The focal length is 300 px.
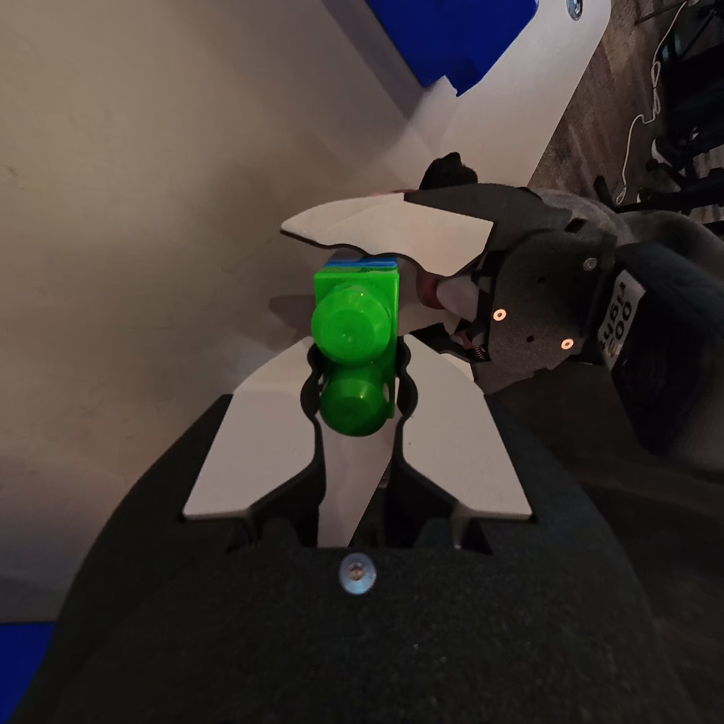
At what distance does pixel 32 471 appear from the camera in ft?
0.55

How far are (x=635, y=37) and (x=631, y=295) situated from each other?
2.83 m

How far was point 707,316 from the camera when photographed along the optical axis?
8.4cm

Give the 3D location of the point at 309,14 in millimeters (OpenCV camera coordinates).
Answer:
(-36, -237, 207)

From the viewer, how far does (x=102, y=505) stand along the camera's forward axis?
0.615 feet

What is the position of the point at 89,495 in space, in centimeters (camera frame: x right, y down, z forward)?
(-16.5, 8.1, 18.4)

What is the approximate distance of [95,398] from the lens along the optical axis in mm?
178

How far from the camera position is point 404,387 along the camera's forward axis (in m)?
0.10

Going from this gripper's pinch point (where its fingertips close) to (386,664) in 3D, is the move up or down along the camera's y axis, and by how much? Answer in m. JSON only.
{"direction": "down", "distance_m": 0.049}

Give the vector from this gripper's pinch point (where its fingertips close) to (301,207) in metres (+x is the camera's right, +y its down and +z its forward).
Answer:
(-0.044, -0.104, 0.081)

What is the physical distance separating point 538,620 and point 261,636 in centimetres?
3.9

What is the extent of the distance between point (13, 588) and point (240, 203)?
26.2 cm

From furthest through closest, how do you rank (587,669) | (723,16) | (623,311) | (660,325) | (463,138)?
(723,16) → (463,138) → (623,311) → (660,325) → (587,669)

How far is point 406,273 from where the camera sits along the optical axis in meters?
0.28

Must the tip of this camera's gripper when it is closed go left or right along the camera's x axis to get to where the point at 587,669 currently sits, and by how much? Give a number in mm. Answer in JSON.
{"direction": "right", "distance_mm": 31}

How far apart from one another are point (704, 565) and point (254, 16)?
1.683 feet

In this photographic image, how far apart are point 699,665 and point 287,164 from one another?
473mm

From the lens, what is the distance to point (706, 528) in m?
0.25

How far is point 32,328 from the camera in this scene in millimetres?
161

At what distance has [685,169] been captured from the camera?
2054 mm

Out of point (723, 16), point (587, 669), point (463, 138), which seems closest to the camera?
point (587, 669)

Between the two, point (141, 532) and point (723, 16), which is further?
point (723, 16)

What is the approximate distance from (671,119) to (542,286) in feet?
10.32

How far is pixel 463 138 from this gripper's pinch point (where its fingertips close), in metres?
0.27

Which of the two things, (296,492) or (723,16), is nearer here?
(296,492)

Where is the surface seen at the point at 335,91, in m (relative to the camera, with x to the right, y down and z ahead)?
(-0.020, -0.199, 0.224)

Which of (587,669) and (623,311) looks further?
(623,311)
